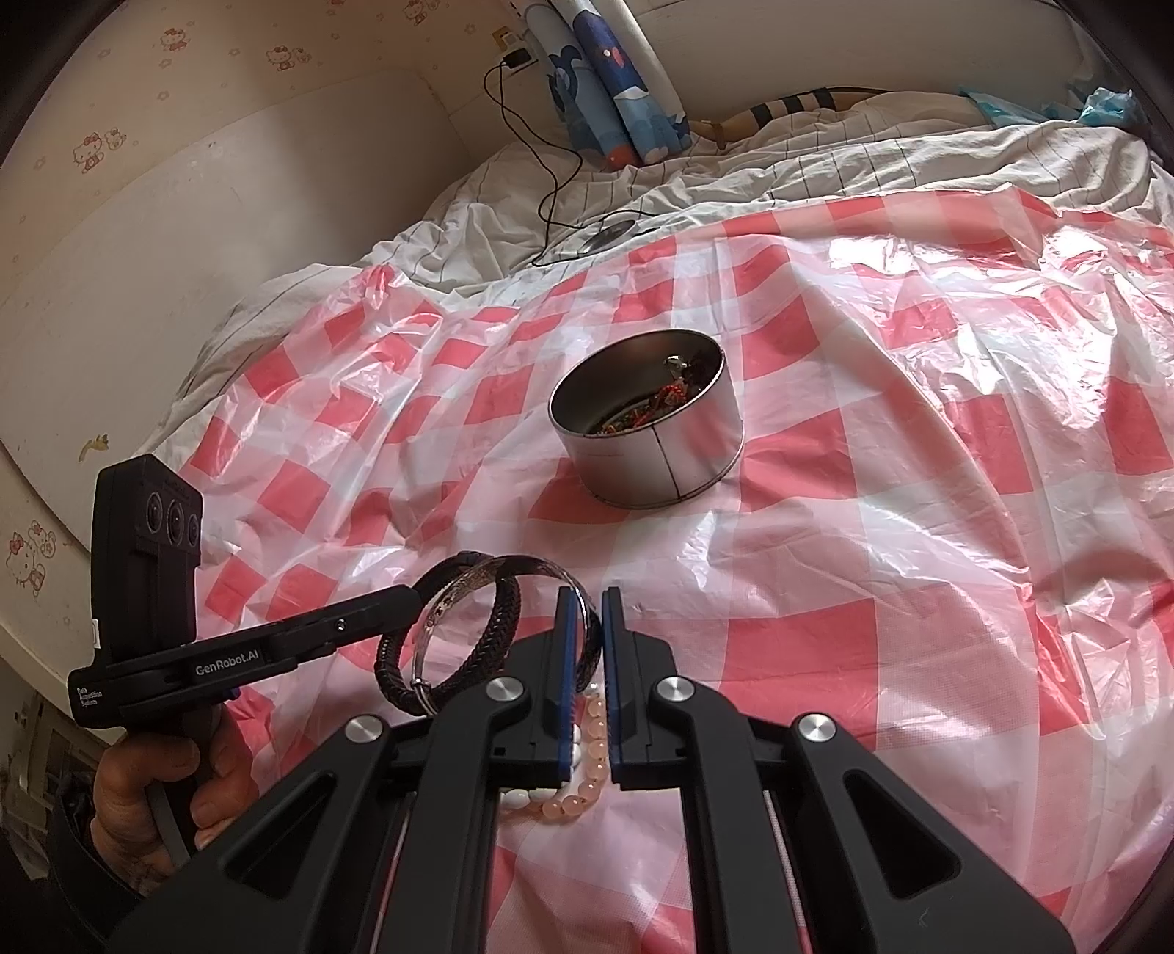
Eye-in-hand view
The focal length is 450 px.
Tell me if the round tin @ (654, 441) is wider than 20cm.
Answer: No.
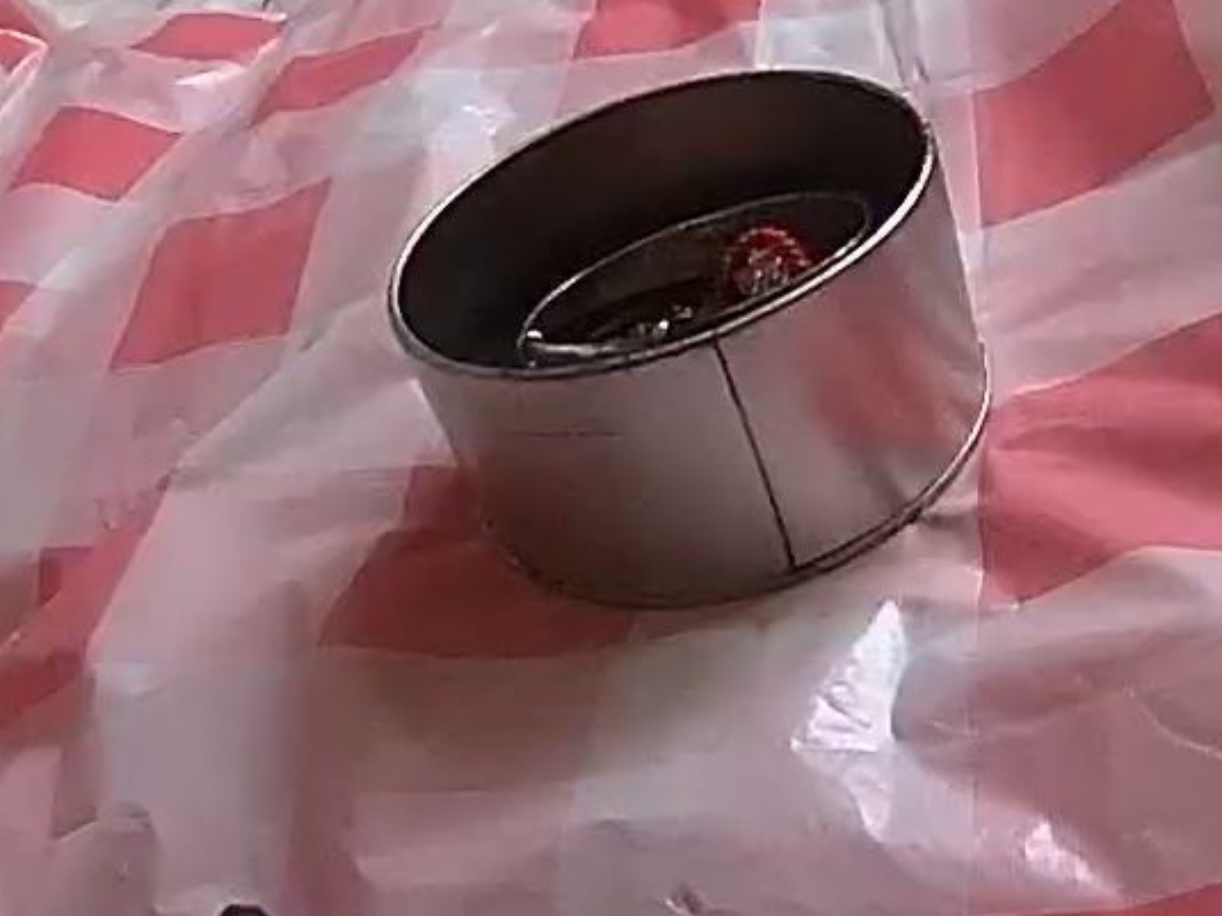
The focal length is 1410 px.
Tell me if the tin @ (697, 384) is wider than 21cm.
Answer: No.
